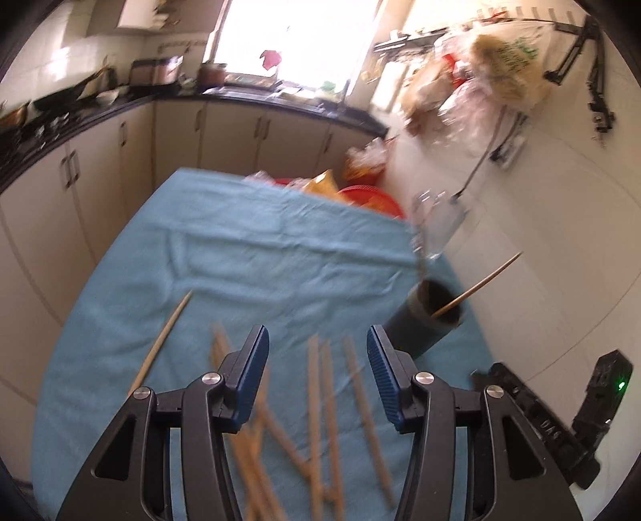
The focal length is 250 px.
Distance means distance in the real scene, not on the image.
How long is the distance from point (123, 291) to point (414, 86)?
123.1 centimetres

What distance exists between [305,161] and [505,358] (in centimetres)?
138.4

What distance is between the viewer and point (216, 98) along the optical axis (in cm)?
105.5

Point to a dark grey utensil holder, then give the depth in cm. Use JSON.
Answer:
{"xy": [426, 318], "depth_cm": 26.4}

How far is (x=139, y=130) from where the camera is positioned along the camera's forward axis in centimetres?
94.7

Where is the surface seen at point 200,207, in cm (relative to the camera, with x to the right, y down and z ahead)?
(-22.4, -11.3, 42.0)

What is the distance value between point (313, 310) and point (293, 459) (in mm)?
200

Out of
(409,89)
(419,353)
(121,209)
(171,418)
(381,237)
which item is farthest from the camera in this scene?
(121,209)

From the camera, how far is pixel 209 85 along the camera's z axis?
4.023 ft

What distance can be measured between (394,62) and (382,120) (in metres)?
0.457

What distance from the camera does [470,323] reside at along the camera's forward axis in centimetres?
42.7

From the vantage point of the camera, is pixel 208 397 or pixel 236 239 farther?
pixel 236 239

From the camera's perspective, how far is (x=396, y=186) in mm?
1111

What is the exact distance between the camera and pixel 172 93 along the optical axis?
100.7 cm

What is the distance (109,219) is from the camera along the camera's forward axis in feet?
3.043

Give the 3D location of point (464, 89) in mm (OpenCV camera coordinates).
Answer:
(422, -512, 477)

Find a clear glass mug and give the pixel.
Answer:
(439, 225)

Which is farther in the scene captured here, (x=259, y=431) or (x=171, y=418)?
(x=259, y=431)

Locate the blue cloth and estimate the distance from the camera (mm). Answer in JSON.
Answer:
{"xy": [261, 257], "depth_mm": 380}

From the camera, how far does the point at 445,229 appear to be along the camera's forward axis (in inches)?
19.53
